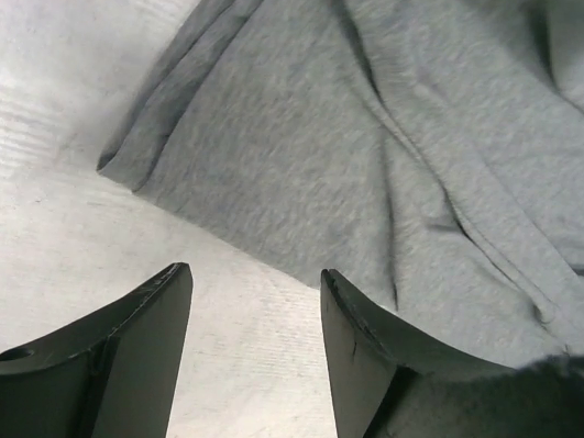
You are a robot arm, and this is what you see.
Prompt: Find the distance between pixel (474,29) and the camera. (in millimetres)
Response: 218 millimetres

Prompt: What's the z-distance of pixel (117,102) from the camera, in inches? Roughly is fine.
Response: 7 inches

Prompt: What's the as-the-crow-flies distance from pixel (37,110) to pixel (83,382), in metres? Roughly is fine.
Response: 0.13 metres

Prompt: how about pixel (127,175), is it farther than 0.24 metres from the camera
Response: No

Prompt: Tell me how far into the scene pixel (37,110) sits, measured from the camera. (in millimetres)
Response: 161 millimetres

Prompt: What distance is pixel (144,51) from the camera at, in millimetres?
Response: 166 millimetres

